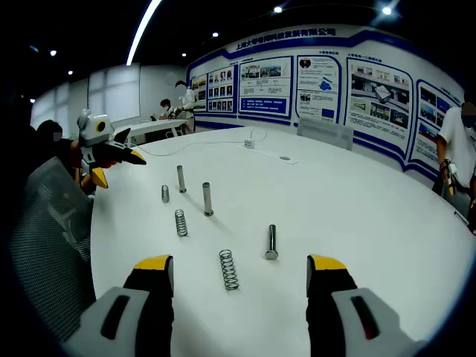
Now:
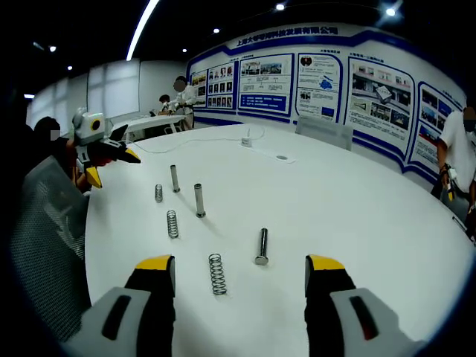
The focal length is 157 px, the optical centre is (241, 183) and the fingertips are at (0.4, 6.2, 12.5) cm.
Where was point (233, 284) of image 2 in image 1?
[244, 279]
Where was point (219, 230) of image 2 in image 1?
[228, 228]
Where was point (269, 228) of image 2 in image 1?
[276, 224]
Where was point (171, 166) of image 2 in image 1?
[177, 167]
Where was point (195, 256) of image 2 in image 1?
[204, 253]
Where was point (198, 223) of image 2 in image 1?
[207, 221]
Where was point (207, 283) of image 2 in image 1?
[218, 279]
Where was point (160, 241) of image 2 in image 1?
[164, 240]
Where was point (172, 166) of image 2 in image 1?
[178, 167]
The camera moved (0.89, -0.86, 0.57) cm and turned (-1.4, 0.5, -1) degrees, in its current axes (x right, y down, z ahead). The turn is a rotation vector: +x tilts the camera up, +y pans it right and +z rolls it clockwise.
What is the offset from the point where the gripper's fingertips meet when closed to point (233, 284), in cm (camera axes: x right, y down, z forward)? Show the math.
Same point in image 1: (244, 279)
Lens distortion: too large to triangulate
Depth by eye ≈ 15.2 cm
Right of the camera ≈ -0.9 cm
Down from the camera ≈ 11.5 cm
Offset = (right, down, depth) - fingertips = (-0.9, 11.5, 15.2) - (0.4, 6.2, 12.5) = (-1.3, 5.3, 2.7) cm
Would closing now pinch that exact spot? no
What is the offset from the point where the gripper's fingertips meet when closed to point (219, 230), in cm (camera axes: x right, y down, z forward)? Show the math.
Same point in image 1: (228, 228)
Lens distortion: small
With the camera's turn undone = (228, 228) rotated by (1.4, -0.5, 1) degrees = (226, 224)
Parallax in x = 226 - 219 = 7 px, too small to triangulate
Depth by eye ≈ 22.9 cm
Right of the camera ≈ -3.2 cm
Down from the camera ≈ 7.1 cm
Offset = (right, down, depth) - fingertips = (-3.2, 7.1, 22.9) - (0.4, 6.2, 12.5) = (-3.6, 0.9, 10.4) cm
Would closing now pinch that exact spot? no
